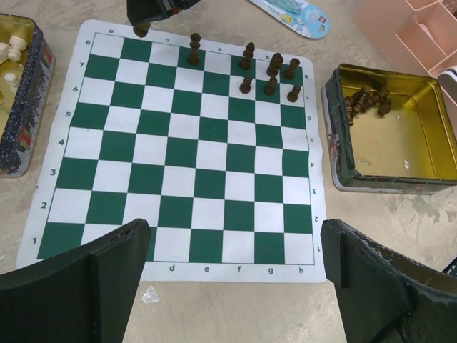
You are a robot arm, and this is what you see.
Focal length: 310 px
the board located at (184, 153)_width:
33.3 centimeters
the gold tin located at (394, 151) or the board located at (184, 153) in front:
The board
